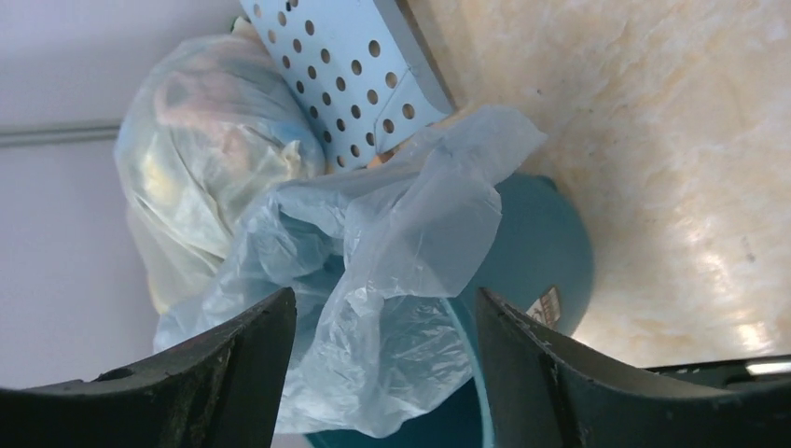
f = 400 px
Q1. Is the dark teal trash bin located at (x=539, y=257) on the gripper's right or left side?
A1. right

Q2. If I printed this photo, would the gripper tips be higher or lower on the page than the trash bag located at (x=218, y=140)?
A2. lower

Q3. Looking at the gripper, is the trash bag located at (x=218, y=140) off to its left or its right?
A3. left

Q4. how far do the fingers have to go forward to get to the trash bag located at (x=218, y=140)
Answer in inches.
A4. 12.8

